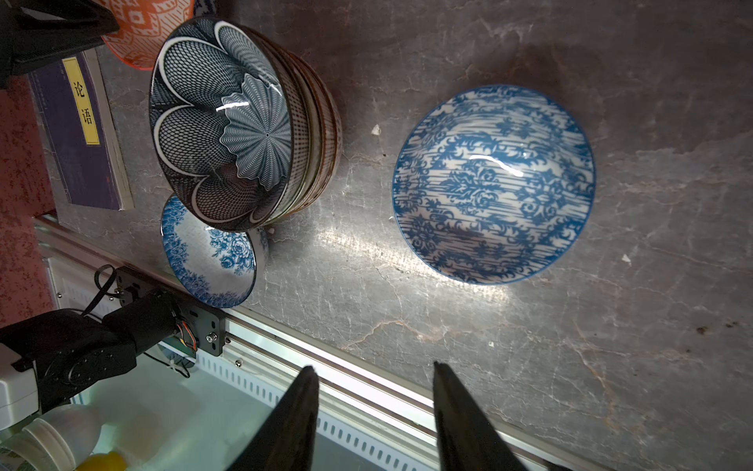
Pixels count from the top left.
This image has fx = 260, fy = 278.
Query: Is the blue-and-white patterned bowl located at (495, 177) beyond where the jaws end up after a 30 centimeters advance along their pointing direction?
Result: no
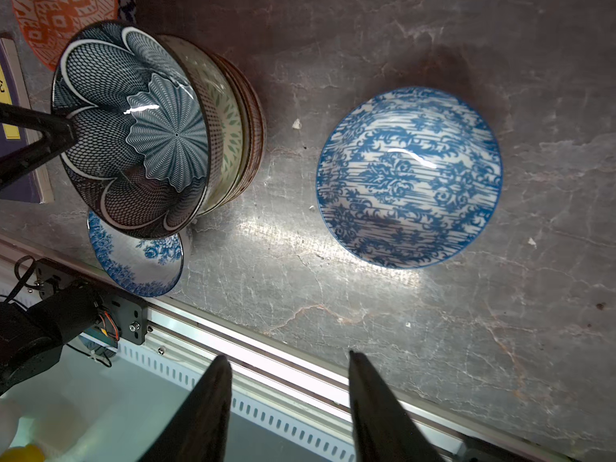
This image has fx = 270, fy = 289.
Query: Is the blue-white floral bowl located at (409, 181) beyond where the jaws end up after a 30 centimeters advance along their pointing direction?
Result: no
